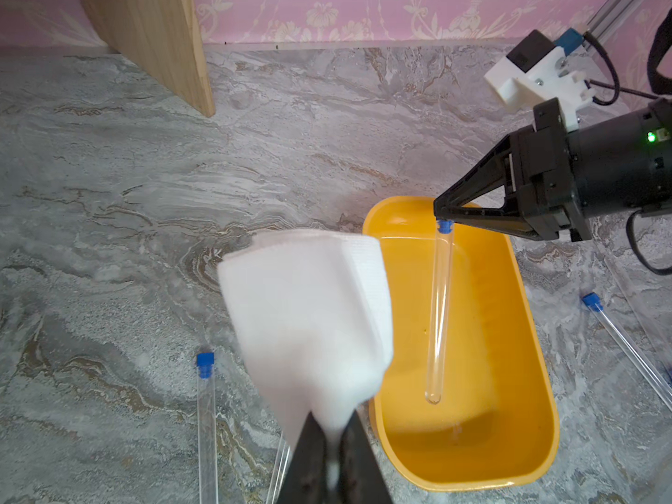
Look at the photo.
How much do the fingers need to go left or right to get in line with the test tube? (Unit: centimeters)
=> right by 11.7
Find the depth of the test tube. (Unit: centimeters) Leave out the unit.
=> 34.5
